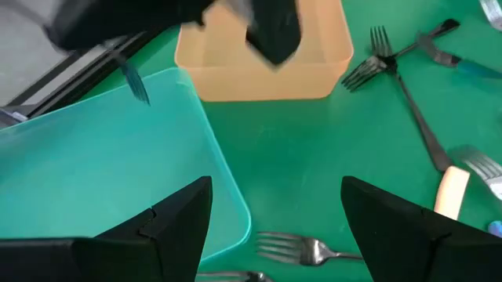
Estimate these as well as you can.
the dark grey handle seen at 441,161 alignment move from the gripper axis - right by 19cm, then down by 5cm
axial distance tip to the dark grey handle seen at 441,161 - 15cm
